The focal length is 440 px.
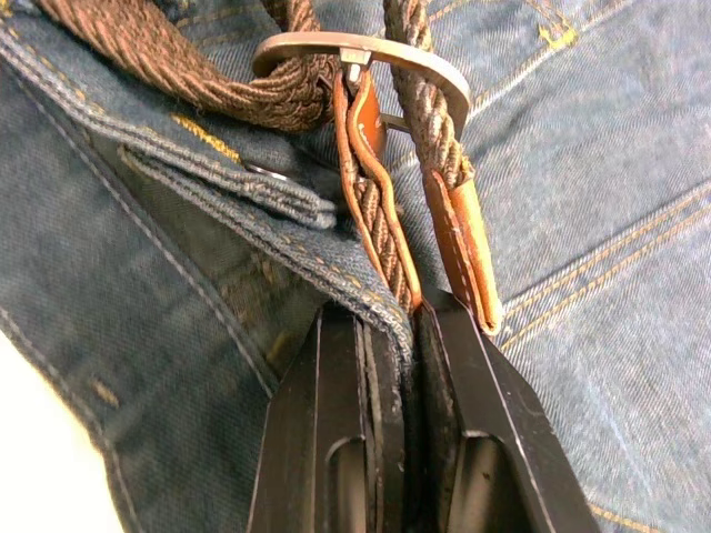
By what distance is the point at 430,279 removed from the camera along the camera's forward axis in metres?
0.103

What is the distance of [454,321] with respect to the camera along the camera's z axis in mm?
73

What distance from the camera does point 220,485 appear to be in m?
0.095

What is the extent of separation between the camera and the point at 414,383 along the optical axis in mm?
71

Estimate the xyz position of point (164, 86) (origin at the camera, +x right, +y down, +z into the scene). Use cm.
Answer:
(-4.0, -3.8, 9.2)

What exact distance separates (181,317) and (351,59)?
69mm

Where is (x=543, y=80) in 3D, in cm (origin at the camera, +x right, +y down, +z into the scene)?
(6.4, -6.2, 14.7)

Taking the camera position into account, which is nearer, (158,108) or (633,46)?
(158,108)

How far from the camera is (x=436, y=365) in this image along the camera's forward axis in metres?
0.067

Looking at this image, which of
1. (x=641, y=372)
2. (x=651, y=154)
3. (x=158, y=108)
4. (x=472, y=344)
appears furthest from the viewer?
(x=651, y=154)

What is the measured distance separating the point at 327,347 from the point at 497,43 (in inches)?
5.10

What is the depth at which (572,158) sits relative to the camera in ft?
0.462

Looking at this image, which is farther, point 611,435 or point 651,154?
point 651,154

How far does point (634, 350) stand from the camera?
0.123 metres

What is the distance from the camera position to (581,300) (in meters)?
0.124

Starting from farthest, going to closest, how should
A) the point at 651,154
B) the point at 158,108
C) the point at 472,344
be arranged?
the point at 651,154
the point at 158,108
the point at 472,344

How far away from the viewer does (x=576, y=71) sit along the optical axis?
15.2 cm

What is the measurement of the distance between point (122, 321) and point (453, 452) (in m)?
0.081

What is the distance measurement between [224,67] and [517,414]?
0.111 meters

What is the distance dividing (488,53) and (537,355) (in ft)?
0.325

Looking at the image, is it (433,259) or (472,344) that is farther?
(433,259)

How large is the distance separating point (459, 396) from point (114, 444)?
0.259 feet

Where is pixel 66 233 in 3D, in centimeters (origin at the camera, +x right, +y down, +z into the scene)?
(-7.0, -0.7, 10.4)
